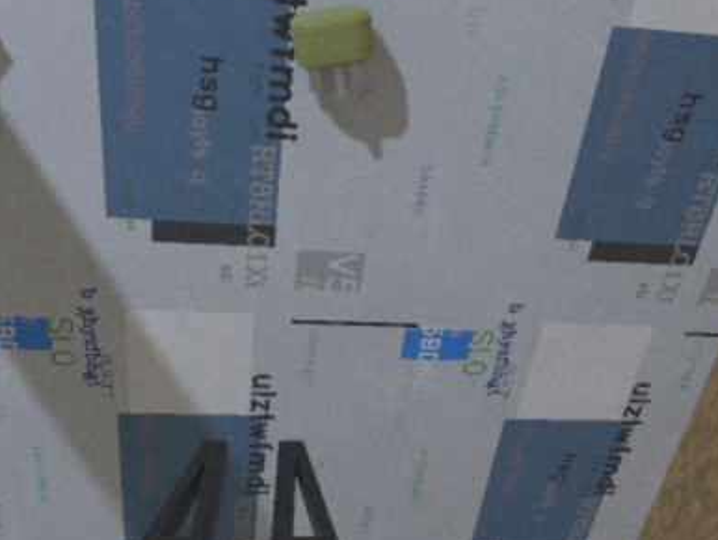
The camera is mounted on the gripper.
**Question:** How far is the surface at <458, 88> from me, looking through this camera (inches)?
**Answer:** 14.9

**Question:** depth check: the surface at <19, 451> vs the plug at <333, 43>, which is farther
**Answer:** surface at <19, 451>

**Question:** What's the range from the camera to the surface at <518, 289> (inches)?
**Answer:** 17.6

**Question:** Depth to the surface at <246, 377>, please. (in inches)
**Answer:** 17.8

